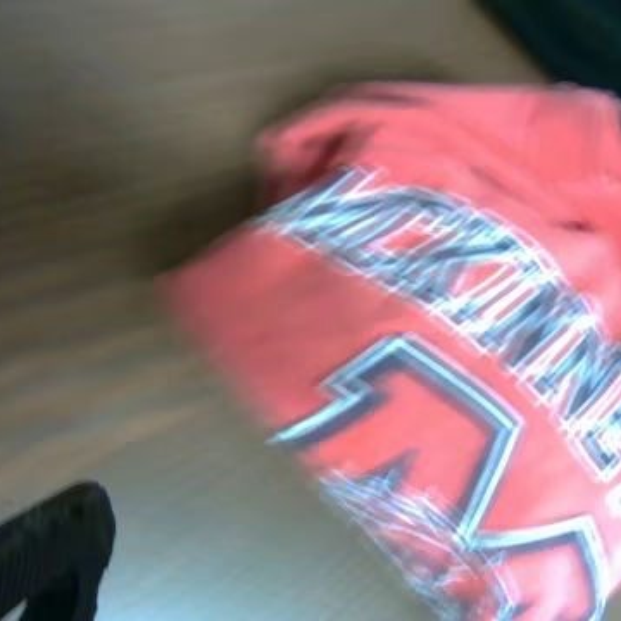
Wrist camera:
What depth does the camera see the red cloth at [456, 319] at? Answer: I'd estimate 7.5 in.
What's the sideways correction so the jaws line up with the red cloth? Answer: 1.1 in right, roughly.
